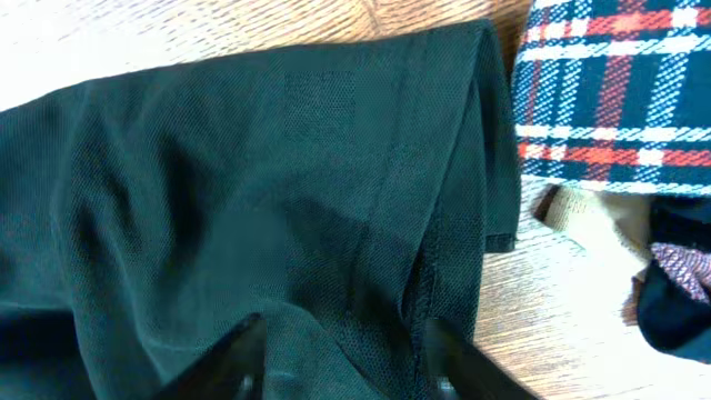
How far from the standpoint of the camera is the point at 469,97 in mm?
108

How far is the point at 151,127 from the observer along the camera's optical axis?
0.127m

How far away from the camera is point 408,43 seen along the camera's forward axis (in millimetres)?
111

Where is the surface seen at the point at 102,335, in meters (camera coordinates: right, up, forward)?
(-0.102, -0.056, 0.146)

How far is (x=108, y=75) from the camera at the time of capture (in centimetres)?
14.1

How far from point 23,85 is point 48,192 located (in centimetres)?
4.5

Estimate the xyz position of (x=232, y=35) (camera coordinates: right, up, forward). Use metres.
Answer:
(-0.044, 0.061, 0.132)

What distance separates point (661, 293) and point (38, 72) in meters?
0.261

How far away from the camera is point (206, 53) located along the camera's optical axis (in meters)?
0.135

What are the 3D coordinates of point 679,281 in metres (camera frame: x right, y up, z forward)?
(0.117, -0.029, 0.127)

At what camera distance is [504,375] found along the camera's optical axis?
63 mm

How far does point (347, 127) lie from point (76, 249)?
11.4 centimetres

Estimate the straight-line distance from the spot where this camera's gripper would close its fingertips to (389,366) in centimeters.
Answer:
3.1

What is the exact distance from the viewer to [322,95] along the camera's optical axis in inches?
4.73

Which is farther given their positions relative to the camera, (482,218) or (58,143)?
(58,143)

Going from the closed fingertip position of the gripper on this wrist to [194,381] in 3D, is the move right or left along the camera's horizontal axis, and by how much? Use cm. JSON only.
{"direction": "left", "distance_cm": 2.6}

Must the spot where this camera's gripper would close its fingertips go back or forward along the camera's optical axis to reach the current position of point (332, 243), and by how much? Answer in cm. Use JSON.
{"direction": "forward", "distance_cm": 3.1}

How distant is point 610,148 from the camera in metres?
0.101

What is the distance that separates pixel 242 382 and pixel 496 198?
0.089 m

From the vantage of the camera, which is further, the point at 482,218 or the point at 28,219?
the point at 28,219

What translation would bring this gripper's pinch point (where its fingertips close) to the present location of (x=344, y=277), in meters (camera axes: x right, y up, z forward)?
(-0.002, 0.008, 0.028)

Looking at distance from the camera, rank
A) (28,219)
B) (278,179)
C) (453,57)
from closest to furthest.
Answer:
1. (453,57)
2. (278,179)
3. (28,219)

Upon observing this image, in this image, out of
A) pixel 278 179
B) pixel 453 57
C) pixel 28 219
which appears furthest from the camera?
pixel 28 219

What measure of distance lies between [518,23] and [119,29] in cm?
14.6

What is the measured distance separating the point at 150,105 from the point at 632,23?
150 millimetres

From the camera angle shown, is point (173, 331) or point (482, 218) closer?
point (482, 218)

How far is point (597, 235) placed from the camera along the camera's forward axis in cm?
13.4
